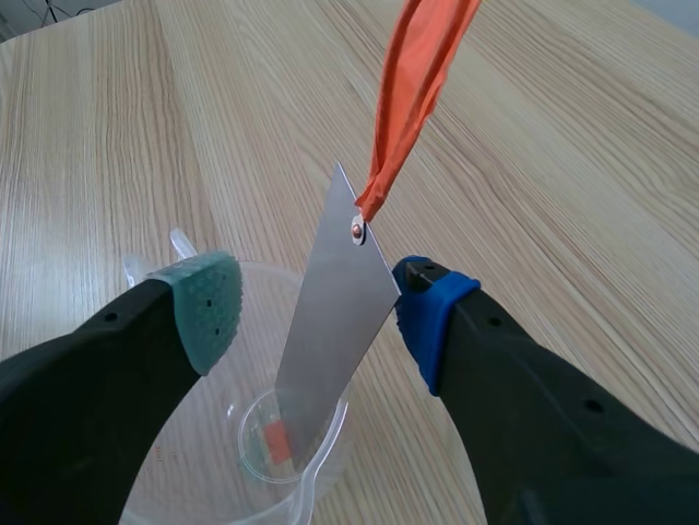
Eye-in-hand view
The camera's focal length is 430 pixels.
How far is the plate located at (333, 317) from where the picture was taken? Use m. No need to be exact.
0.13 m

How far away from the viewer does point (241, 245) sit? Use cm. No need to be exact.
29 cm

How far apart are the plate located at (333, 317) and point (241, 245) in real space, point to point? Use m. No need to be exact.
0.17 m

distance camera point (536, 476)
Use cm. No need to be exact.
8 cm

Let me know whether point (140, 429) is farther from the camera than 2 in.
Yes

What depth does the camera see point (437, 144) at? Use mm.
315 mm

